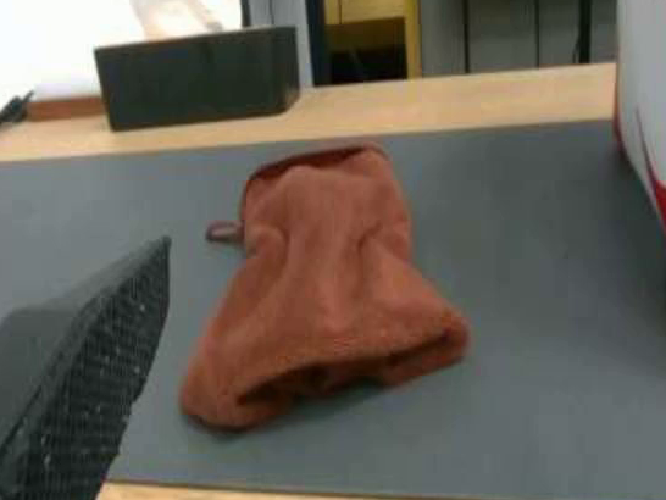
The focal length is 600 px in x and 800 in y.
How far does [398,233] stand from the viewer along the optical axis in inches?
12.89

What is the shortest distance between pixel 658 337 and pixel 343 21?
2.33 metres

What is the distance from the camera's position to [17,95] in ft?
3.31

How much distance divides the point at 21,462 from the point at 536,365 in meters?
0.21

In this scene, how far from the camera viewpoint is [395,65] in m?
2.67

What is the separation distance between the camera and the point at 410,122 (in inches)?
24.92

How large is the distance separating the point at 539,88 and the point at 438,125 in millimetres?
169

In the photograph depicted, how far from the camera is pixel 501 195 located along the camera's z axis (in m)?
0.42

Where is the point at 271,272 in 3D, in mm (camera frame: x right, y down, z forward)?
(-28, 8, 280)

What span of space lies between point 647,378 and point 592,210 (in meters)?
0.16

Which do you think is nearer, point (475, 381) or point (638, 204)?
point (475, 381)

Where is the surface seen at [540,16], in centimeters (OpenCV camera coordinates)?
(94.0, -78.9, 259.8)

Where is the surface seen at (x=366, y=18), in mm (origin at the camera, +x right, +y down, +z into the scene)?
(144, -724, 2455)

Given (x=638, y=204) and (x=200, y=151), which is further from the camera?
(x=200, y=151)

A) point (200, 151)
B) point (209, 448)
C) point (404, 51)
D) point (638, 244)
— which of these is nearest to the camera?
point (209, 448)

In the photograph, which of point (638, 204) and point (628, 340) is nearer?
point (628, 340)

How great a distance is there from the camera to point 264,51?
743 mm

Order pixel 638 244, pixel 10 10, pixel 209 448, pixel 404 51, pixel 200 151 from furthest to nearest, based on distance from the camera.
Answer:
pixel 404 51 → pixel 10 10 → pixel 200 151 → pixel 638 244 → pixel 209 448

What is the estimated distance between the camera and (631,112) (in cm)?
33.0

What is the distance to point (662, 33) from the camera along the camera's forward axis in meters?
0.27

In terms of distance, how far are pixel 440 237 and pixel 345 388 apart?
144 millimetres

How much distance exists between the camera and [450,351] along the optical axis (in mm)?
253

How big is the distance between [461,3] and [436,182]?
2.51m
